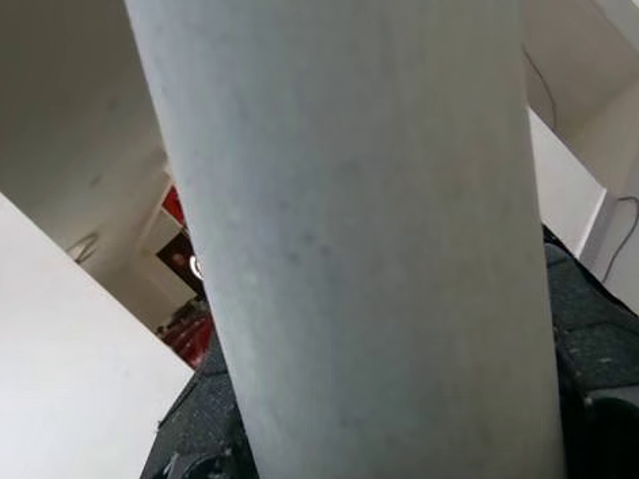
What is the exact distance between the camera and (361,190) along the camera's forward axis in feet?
0.175

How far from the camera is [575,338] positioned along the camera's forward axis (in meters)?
0.063

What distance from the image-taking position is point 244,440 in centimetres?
6.2

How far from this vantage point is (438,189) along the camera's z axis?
54 mm

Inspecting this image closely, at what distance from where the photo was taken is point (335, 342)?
0.173 feet

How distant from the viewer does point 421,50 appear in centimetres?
5.2

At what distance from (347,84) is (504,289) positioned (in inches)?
1.00

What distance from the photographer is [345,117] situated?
53 millimetres

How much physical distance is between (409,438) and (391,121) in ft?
0.101

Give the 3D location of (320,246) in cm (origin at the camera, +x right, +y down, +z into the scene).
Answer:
(0.0, 0.1, 5.3)

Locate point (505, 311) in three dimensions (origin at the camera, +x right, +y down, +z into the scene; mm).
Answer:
(19, 7, 54)

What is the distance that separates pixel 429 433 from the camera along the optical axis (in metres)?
0.054

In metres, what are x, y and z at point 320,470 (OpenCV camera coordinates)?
(0.000, 0.023, 0.056)

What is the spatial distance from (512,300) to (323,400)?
0.021m

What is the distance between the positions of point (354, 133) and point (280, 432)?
0.031 metres

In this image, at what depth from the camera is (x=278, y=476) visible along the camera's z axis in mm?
60

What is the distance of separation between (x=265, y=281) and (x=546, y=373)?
0.031 m
